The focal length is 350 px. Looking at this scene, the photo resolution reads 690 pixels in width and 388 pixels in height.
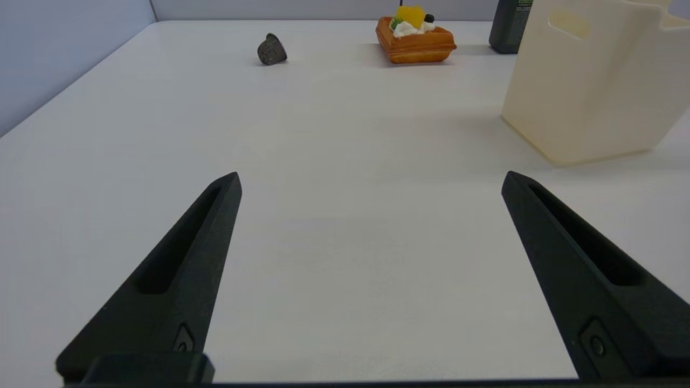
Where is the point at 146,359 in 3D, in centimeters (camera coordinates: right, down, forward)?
(-3.4, 2.7, 5.8)

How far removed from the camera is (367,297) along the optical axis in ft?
0.625

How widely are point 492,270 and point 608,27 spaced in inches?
6.57

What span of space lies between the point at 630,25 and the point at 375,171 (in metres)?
0.181

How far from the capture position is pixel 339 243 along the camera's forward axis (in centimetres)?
21.9

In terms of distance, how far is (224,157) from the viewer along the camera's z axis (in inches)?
11.36

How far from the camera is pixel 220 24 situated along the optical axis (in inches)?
21.99

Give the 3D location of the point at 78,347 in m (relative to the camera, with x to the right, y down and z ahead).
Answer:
(-0.048, 0.026, 0.061)

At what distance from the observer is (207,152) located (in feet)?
0.964

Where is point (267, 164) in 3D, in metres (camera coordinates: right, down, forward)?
(-0.067, -0.028, 0.281)

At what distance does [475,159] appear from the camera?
286 millimetres

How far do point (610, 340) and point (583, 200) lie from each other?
0.213 m

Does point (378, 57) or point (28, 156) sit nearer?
point (28, 156)

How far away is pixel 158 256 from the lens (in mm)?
81

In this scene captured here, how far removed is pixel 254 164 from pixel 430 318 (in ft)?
0.591

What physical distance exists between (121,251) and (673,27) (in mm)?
361

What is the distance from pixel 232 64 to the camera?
1.420 feet

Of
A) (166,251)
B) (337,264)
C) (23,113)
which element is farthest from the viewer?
(23,113)

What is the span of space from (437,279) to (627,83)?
186 millimetres

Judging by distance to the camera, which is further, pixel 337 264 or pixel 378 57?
pixel 378 57

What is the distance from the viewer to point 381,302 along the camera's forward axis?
0.188m

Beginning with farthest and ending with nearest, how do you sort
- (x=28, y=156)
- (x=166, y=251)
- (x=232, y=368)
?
(x=28, y=156) → (x=232, y=368) → (x=166, y=251)

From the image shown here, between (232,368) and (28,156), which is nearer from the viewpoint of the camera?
(232,368)
